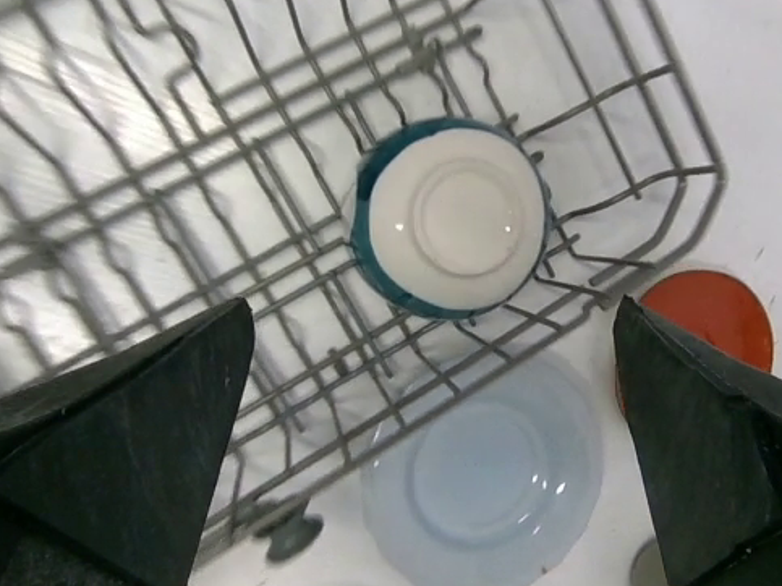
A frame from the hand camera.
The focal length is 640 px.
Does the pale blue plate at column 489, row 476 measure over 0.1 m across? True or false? true
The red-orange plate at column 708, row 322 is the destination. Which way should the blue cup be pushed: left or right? right
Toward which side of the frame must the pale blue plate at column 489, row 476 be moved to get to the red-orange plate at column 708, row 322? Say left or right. right
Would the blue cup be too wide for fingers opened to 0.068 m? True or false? true
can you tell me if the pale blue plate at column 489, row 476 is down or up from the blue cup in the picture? down
